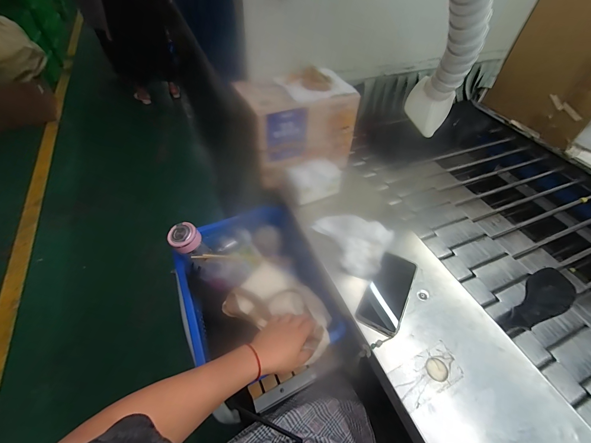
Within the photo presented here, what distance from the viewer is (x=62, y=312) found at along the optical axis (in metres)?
1.357

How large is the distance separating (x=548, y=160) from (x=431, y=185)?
492mm

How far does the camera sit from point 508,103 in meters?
1.064

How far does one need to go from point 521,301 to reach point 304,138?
62.5 cm

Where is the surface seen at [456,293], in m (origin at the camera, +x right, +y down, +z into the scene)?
(0.331, 0.147, 0.557)

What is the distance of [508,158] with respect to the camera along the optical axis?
107.9 centimetres

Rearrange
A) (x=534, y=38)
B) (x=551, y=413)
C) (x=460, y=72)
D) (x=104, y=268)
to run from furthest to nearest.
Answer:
(x=104, y=268), (x=534, y=38), (x=460, y=72), (x=551, y=413)

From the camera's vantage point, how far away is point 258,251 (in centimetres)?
74.1

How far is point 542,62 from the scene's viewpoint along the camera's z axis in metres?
0.913

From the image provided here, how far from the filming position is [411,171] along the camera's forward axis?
0.953m

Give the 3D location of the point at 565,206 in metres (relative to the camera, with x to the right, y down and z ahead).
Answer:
(0.830, -0.047, 0.833)

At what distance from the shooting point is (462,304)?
1.763 ft

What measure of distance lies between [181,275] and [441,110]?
842 mm

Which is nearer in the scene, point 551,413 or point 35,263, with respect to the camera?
point 551,413

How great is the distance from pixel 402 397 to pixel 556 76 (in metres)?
1.110

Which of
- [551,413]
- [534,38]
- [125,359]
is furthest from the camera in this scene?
[125,359]

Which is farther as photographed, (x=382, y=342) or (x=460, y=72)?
(x=460, y=72)

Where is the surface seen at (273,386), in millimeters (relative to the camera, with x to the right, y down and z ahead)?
(-47, 352, 578)

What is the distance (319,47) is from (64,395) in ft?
5.377

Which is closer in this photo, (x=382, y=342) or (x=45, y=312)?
(x=382, y=342)

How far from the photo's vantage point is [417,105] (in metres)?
0.799

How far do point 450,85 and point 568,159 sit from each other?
22.65 inches

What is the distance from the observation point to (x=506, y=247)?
0.702 metres
